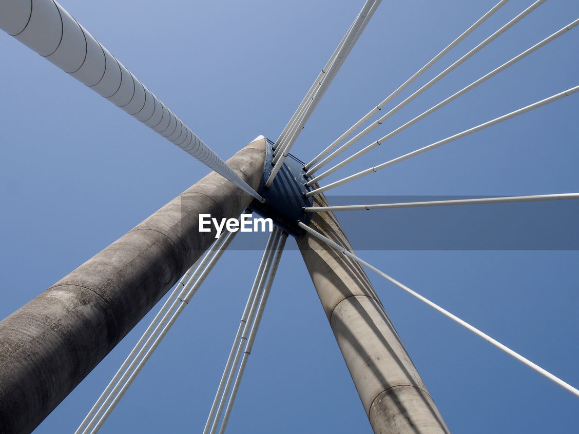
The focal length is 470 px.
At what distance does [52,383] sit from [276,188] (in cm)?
1175

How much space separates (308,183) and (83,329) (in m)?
12.3

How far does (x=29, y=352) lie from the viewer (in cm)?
677

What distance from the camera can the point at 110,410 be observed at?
12.5 m

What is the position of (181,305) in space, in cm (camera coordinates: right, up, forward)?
(-326, -268, 1407)

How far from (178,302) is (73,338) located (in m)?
7.45

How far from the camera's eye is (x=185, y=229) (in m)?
11.4

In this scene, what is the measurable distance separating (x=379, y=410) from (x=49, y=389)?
8.33 metres

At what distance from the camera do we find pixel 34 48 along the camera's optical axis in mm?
4566

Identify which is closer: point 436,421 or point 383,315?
point 436,421

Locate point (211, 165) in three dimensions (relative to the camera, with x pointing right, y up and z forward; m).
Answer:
(-1.60, 1.06, 9.61)

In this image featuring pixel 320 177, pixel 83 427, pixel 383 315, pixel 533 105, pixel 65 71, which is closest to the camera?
pixel 65 71

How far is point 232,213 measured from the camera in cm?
1422

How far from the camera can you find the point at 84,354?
7.70 meters

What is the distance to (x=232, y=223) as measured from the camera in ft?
47.6

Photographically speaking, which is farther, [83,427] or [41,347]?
[83,427]

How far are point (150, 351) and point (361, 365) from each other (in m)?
6.10

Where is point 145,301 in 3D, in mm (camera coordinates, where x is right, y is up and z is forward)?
(-2986, -1755, 9567)

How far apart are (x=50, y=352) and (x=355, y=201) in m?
16.8

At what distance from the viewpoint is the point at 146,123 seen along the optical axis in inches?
259

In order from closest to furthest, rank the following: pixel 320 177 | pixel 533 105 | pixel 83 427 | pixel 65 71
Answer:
pixel 65 71, pixel 533 105, pixel 83 427, pixel 320 177

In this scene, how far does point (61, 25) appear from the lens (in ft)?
15.0
